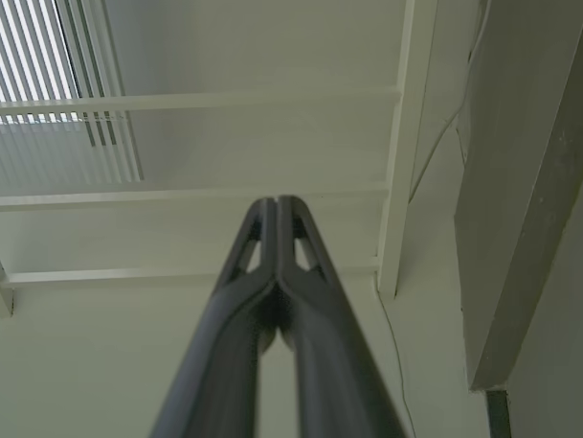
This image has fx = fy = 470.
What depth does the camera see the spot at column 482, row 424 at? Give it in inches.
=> 41.0 in
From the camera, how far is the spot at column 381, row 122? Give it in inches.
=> 41.9 in
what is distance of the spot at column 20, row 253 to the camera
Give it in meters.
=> 1.031 m
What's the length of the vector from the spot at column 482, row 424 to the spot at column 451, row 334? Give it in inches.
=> 7.4 in
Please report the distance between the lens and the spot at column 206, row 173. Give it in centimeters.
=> 110.5 cm
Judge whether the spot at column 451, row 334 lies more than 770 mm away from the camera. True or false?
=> true
